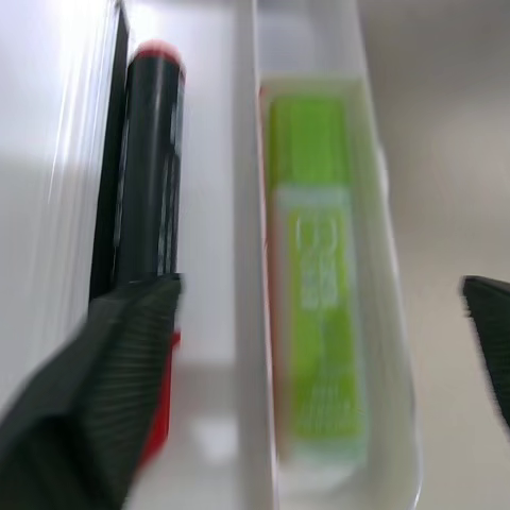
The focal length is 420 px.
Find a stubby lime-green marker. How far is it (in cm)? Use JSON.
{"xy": [322, 422], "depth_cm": 11.0}
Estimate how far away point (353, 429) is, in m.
0.110
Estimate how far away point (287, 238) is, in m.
0.126
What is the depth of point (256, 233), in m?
0.134
